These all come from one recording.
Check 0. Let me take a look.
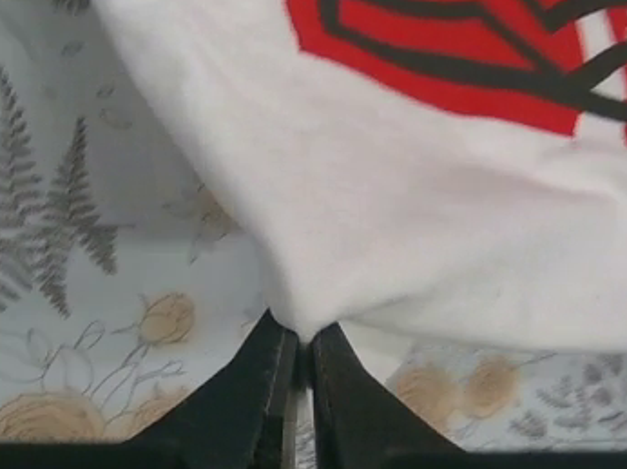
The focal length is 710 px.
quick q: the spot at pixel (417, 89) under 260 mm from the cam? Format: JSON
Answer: {"answer": true}
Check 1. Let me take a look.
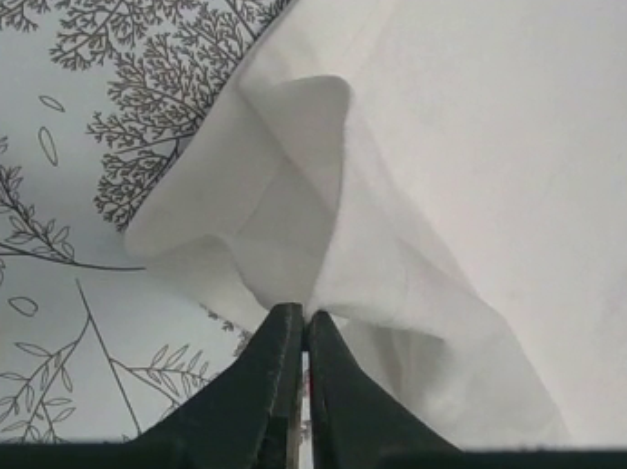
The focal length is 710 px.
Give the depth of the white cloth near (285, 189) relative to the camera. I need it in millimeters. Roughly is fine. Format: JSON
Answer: {"answer_mm": 189}
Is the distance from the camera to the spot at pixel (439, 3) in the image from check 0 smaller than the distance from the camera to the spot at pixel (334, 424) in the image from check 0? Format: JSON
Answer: {"answer": false}
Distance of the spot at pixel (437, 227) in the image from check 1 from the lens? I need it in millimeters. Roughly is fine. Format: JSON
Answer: {"answer_mm": 222}
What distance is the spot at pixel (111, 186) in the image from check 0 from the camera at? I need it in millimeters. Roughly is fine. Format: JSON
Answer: {"answer_mm": 220}
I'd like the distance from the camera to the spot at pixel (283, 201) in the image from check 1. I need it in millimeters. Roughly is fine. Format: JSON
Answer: {"answer_mm": 189}
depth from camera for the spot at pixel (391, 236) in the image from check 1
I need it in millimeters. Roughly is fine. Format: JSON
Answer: {"answer_mm": 208}
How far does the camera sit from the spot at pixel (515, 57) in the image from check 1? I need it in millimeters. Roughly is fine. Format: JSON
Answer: {"answer_mm": 217}
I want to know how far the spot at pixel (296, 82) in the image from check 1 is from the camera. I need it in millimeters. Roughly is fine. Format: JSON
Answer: {"answer_mm": 179}
